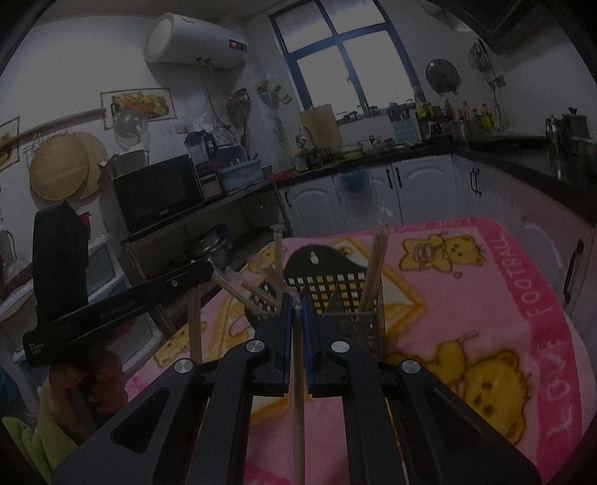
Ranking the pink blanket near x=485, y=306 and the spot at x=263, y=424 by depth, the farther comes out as the pink blanket near x=485, y=306.
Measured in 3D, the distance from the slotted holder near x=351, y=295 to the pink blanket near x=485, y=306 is 9.2 inches.
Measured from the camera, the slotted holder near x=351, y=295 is 12.1 inches away.
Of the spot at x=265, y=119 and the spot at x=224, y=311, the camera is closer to the spot at x=224, y=311.
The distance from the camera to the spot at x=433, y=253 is 18.3 inches.
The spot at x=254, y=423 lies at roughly 9.0 inches from the camera.
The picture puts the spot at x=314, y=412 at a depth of 9.0 inches.
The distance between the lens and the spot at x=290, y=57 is 69.4 inches.
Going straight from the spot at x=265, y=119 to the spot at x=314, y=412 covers 81.4 inches.
